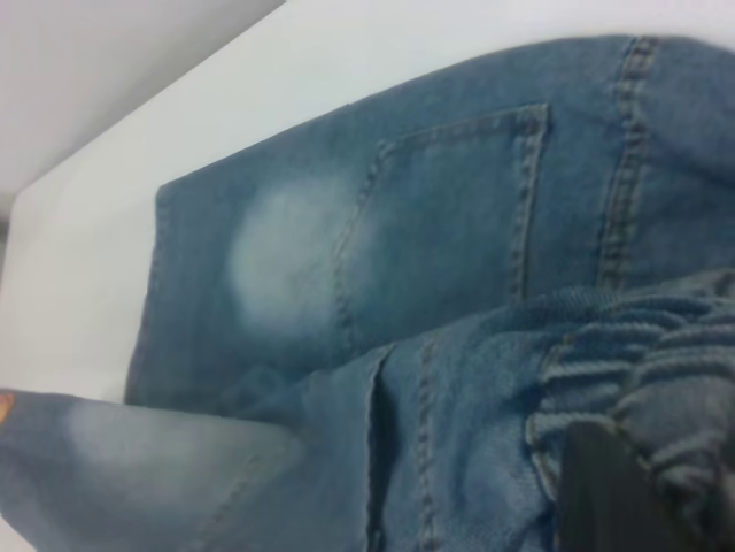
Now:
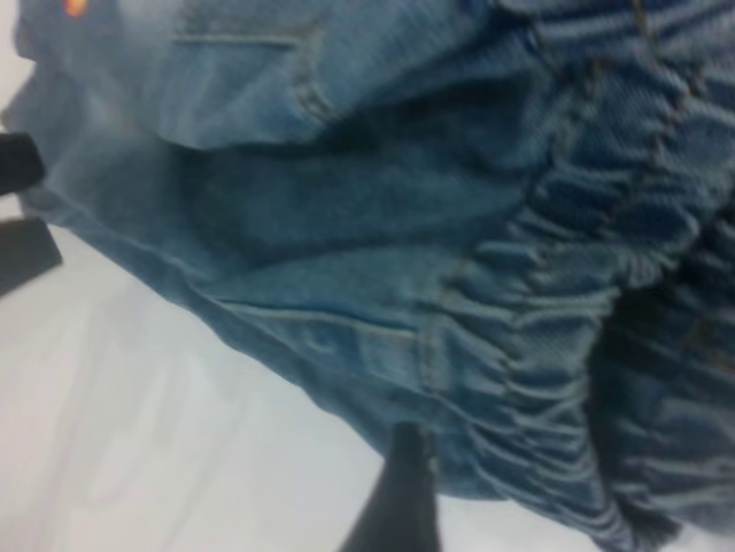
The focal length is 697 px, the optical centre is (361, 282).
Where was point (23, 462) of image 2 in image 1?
out of view
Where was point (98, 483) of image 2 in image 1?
out of view
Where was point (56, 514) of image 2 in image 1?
out of view
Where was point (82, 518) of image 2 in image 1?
out of view
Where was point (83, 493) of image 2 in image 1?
out of view
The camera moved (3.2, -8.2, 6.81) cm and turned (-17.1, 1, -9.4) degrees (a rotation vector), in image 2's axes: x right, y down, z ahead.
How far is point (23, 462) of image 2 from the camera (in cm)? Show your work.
Same point in image 1: out of view, so can't triangulate
Depth by eye ≈ 45.3 cm
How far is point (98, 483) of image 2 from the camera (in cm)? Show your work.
Same point in image 1: out of view, so can't triangulate
Depth by eye ≈ 37.1 cm
